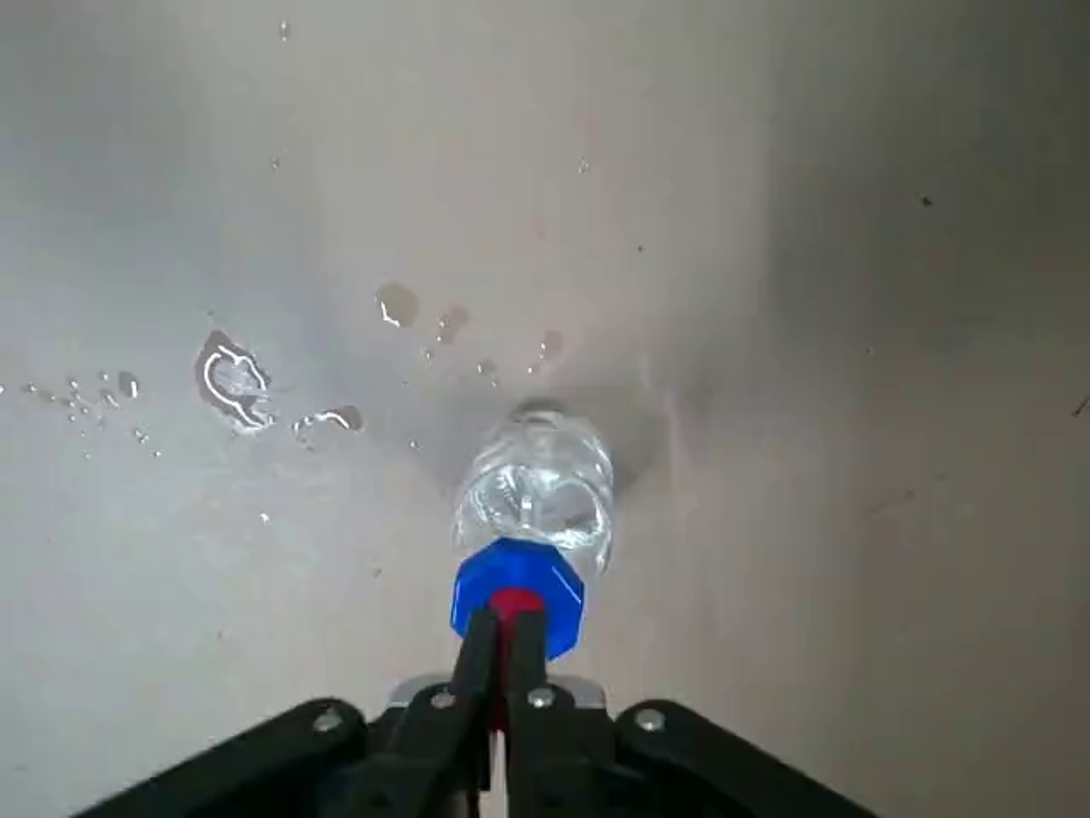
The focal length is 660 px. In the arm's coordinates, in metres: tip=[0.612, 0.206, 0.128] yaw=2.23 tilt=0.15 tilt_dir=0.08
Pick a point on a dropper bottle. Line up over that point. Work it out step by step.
Dropper bottle: at (530, 510)
Going straight down, the gripper lands at: (534, 544)
Error right in the image ≈ -0.001 m
Error up in the image ≈ 0.010 m
Image right, in the arm's axes = (cos(yaw), sin(yaw)) = (cos(2.23), sin(2.23)) = (-0.612, 0.790)
Image up, in the arm's axes = (-sin(yaw), cos(yaw)) = (-0.790, -0.612)
Move = error right · image right + error up · image up = -0.001 · (-0.612, 0.790) + 0.010 · (-0.790, -0.612) = (-0.007, -0.007) m
New position = tip + move = (0.612, 0.206) + (-0.007, -0.007) = (0.605, 0.199) m
Length of the move = √((-0.007)² + (-0.007)²) = 0.010 m
Lined up already (within 0.02 m)? 0.010 < 0.02, so yes
